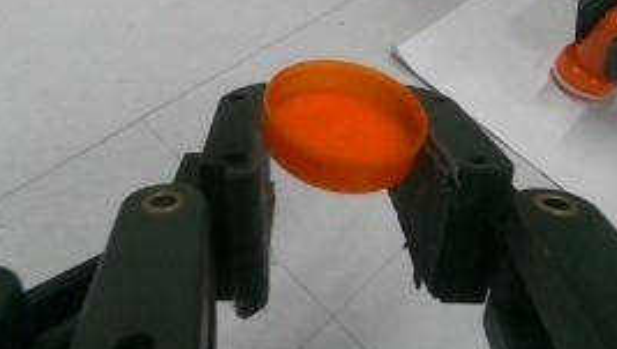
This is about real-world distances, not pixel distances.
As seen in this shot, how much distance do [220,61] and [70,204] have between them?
77 mm

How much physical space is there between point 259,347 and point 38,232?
72 millimetres

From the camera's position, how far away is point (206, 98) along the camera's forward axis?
0.592 feet

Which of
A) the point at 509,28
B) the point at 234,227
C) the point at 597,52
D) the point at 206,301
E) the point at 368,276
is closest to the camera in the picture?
the point at 206,301

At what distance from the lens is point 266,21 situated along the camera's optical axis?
207 mm

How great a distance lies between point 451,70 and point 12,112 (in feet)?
0.540

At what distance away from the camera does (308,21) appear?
0.211m

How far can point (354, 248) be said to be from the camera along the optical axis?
15.6 centimetres

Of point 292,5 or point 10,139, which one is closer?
point 10,139

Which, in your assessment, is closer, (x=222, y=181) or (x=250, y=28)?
(x=222, y=181)

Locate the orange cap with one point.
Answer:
(343, 125)

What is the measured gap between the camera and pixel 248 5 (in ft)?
0.694

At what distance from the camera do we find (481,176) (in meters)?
0.079

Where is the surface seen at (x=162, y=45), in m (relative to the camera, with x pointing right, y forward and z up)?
(-0.056, 0.191, 0.050)

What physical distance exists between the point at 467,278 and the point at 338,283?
6.6 centimetres

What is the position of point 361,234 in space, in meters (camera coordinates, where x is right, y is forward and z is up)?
(0.017, 0.159, -0.019)

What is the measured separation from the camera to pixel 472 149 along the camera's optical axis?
0.084 meters

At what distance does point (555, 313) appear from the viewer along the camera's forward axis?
6.1 centimetres
